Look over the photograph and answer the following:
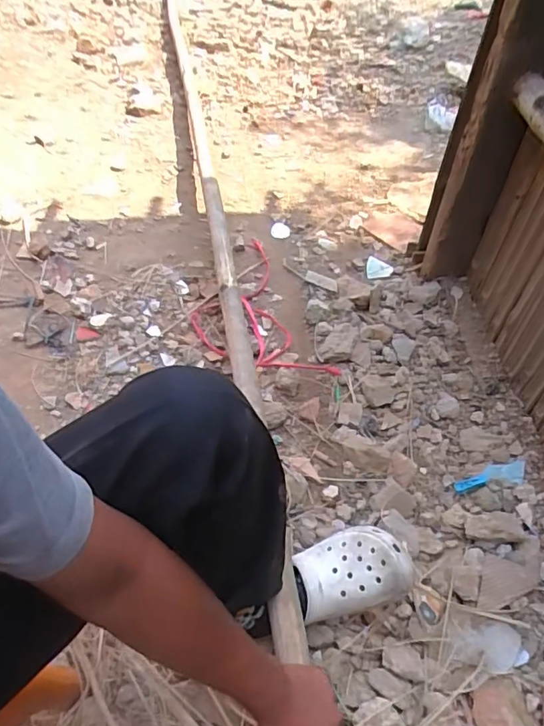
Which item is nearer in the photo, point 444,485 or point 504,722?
point 504,722

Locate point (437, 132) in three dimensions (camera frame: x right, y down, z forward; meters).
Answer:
(0.492, -0.684, 1.591)

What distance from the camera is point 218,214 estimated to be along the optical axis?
1.144 metres

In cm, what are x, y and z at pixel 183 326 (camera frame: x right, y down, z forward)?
(-18.1, -7.3, 107.5)

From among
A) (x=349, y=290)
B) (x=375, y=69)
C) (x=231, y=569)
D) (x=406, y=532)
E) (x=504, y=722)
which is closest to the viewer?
(x=231, y=569)

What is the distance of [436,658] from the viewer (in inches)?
27.41

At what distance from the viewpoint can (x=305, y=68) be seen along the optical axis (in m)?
1.723

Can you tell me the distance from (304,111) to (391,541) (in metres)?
1.347

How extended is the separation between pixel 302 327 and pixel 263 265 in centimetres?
20.0

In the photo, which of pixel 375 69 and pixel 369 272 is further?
pixel 375 69

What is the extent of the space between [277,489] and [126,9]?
2029mm

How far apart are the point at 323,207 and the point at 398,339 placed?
1.540ft

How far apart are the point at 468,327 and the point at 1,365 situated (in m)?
1.066

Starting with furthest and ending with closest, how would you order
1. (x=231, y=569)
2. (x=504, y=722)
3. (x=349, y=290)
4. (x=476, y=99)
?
1. (x=349, y=290)
2. (x=476, y=99)
3. (x=504, y=722)
4. (x=231, y=569)

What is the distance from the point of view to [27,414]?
1.206 meters

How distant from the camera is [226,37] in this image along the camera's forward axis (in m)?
1.787

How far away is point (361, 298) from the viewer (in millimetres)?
1130

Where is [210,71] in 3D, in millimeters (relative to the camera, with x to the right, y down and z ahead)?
(-190, -906, 1673)

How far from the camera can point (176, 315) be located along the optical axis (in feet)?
3.589

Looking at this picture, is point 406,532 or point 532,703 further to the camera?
point 406,532

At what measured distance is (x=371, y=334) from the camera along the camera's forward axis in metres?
1.067

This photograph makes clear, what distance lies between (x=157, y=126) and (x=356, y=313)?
0.823 meters

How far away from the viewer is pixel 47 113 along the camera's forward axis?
1.500 metres
